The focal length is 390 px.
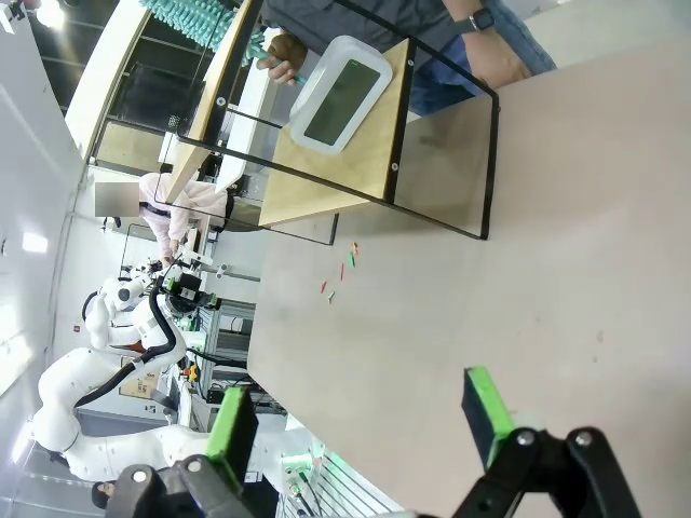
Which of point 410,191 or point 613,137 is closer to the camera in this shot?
point 613,137

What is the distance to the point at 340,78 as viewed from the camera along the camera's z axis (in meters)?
0.427

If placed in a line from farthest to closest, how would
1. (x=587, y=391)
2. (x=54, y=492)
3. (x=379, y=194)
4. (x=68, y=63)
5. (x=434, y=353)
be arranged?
1. (x=68, y=63)
2. (x=54, y=492)
3. (x=434, y=353)
4. (x=379, y=194)
5. (x=587, y=391)

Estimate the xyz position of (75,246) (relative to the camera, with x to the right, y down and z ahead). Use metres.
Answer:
(-3.128, -0.293, 3.954)

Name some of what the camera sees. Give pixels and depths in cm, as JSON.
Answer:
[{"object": "clock", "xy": [339, 95], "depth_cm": 44.6}]

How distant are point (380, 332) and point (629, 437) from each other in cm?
50.0

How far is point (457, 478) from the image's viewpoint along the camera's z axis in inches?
18.28

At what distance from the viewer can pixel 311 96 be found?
0.443 m

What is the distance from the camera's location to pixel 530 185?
0.452 metres

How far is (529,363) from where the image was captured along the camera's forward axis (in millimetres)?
408

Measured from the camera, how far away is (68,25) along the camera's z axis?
10.364 ft

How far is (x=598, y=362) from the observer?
32.5 cm

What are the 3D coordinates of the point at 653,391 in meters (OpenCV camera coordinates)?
(0.282, 0.108, 0.260)

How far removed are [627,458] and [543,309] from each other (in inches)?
7.72

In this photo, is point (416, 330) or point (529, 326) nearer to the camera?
point (529, 326)

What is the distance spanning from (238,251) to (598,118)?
2.632 meters

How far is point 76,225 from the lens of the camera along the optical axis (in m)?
3.932

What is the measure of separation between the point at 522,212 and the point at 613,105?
18.3cm
